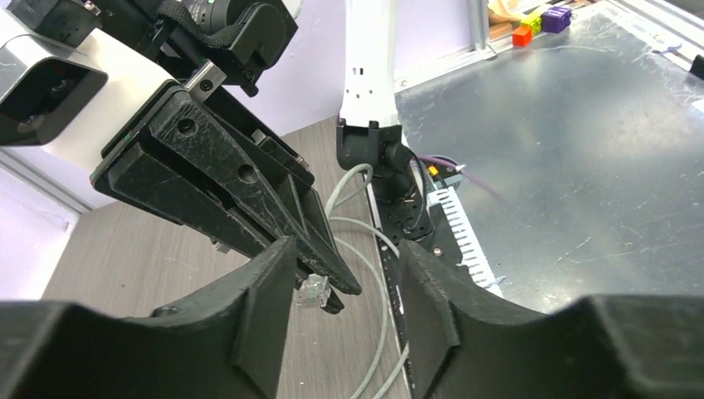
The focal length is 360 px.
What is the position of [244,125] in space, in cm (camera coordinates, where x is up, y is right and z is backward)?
(4.3, -6.1, -20.2)

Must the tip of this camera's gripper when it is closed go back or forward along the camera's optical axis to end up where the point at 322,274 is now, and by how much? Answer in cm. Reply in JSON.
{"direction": "forward", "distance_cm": 2.5}

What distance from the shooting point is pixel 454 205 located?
1.707ft

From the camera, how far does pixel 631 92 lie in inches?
21.11

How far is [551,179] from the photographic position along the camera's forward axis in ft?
1.62

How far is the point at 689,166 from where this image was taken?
0.44 metres

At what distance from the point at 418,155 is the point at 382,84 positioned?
198mm

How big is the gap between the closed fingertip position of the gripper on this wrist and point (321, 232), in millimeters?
57

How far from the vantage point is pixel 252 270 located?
104 millimetres

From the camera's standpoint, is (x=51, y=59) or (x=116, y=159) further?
(x=116, y=159)

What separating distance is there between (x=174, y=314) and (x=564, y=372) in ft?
0.21

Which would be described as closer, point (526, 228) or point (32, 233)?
point (526, 228)

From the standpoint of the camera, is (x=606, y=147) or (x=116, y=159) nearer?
(x=116, y=159)

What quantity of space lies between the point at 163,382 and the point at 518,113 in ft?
2.10

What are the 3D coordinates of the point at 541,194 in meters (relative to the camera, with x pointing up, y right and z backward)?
(0.010, 0.257, -0.483)

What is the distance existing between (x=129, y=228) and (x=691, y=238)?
3.068 feet

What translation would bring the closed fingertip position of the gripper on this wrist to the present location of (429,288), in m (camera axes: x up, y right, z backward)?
(-0.004, 0.022, 0.058)

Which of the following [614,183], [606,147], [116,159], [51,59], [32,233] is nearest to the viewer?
[51,59]

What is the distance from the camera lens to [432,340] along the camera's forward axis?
3.48 inches

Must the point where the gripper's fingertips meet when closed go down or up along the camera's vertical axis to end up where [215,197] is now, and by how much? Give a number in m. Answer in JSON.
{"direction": "up", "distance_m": 0.020}

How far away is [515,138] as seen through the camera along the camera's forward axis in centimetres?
55.8

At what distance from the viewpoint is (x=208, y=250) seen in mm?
641

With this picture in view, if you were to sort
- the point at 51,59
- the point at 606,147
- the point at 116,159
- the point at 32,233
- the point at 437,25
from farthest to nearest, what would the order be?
the point at 32,233, the point at 437,25, the point at 606,147, the point at 116,159, the point at 51,59

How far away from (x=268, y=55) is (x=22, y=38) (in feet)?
0.52

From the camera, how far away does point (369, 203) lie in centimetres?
58.9

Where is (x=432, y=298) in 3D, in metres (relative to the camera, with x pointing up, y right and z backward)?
(-0.023, 0.020, -0.087)

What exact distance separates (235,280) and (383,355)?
37.5 centimetres
